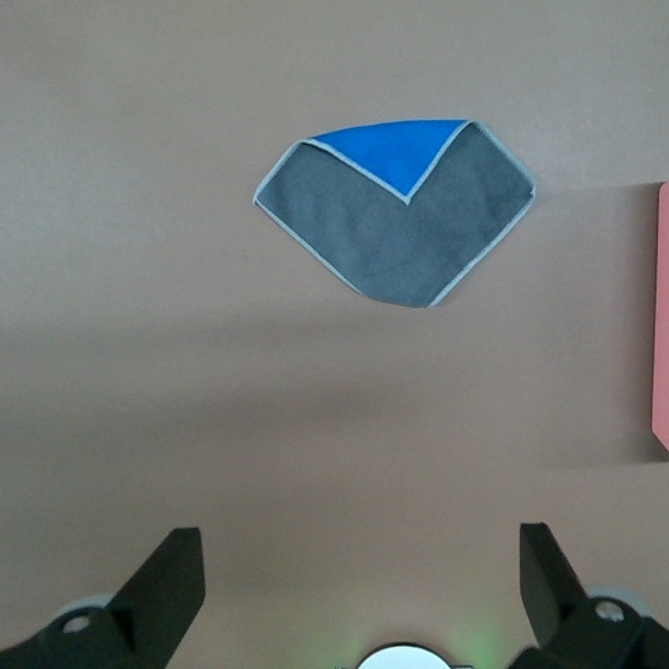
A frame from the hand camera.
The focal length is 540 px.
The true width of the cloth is 21.8 cm.
